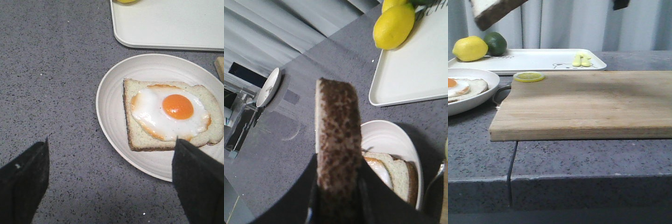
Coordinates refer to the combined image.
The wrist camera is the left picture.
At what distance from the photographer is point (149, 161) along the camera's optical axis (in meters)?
0.283

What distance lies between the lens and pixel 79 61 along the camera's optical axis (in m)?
0.363

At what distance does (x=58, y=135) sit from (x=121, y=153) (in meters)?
0.086

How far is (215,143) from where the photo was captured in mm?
299

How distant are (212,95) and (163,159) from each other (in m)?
0.125

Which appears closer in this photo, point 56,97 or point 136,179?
point 136,179

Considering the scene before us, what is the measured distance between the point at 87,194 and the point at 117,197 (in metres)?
0.034

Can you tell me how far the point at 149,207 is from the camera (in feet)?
0.854

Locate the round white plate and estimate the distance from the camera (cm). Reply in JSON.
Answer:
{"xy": [114, 121], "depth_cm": 30.8}

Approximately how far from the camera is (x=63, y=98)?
1.055 feet

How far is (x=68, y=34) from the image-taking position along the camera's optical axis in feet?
1.292

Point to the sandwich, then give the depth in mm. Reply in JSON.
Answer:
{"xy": [170, 112], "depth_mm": 300}

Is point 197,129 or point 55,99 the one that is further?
point 55,99

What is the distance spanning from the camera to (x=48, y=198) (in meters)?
0.251

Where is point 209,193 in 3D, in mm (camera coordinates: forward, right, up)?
(82, 34, -28)

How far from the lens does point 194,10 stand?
480 mm

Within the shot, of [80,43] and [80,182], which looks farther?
[80,43]

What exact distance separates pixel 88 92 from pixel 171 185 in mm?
166

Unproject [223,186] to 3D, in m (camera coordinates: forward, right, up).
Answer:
(0.075, 0.036, -0.024)
